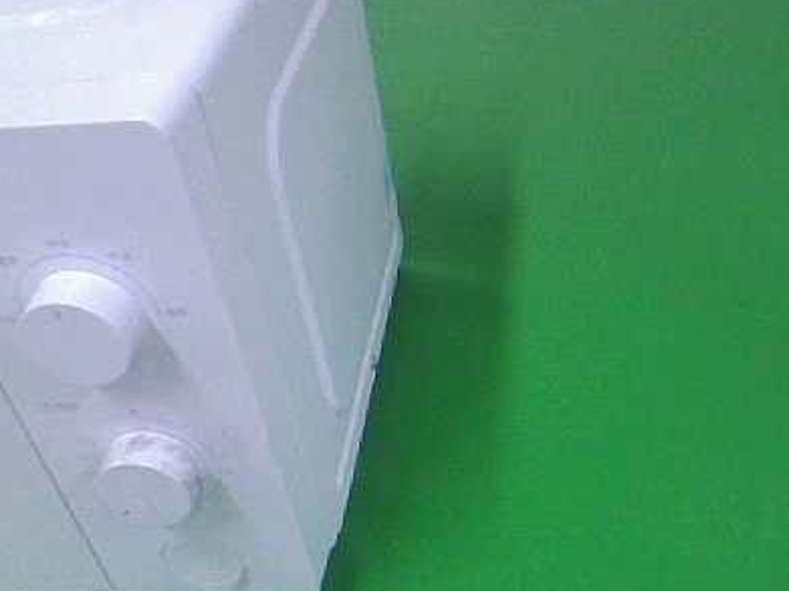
Question: Trimming one side off the image so that the microwave at x=120, y=220 stays in, which side goes, the right or left?
Answer: right

Question: Suppose a fan blew on the microwave at x=120, y=220 from the side that faces away from the centre of the picture. Which way would it get pushed, left or right?
Answer: right

